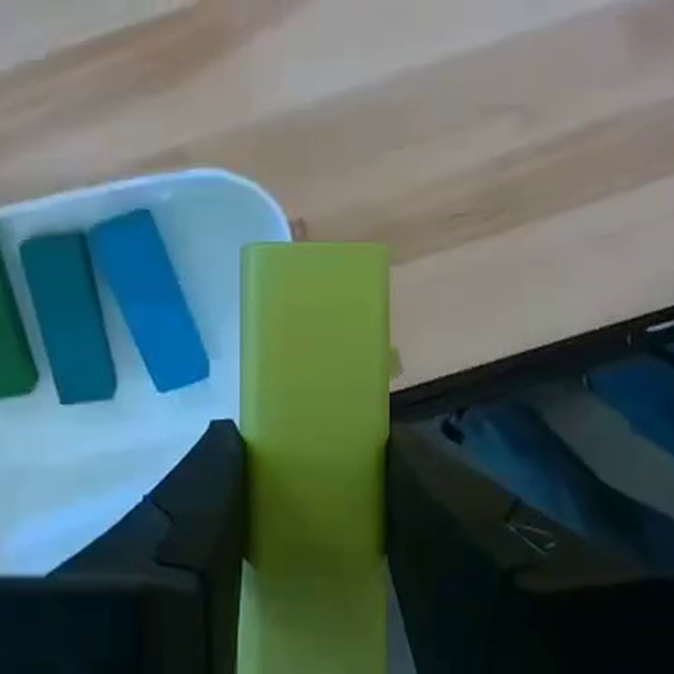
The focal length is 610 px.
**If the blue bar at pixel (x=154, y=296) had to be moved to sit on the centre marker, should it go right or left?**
right

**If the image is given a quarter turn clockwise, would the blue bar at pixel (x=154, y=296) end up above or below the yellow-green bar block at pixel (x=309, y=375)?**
above

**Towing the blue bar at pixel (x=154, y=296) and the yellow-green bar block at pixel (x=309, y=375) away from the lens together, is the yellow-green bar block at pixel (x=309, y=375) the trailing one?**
yes

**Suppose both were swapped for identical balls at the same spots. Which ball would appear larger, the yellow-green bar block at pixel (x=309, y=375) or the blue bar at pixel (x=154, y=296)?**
the yellow-green bar block

